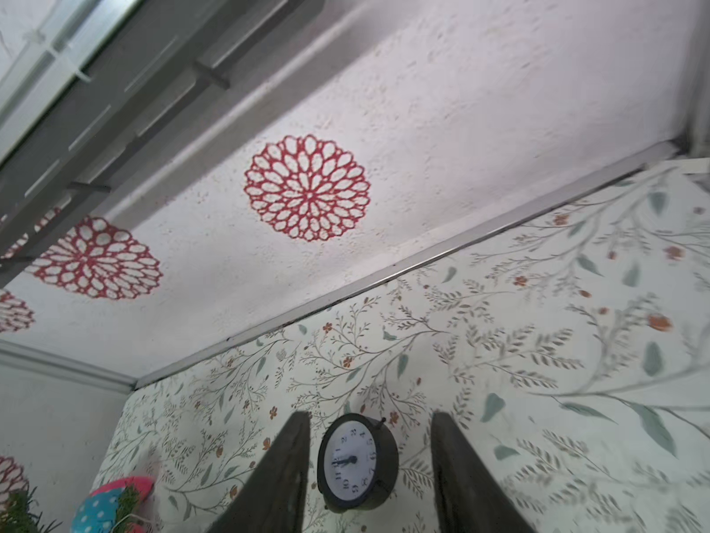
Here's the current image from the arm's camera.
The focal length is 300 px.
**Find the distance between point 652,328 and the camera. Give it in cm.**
approximately 26.8cm

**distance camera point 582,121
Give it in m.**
approximately 0.348m

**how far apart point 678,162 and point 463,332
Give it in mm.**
approximately 316mm

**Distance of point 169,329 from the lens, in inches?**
approximately 25.8in

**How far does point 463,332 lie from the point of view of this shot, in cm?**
approximately 37.1cm

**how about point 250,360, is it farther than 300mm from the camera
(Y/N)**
Y

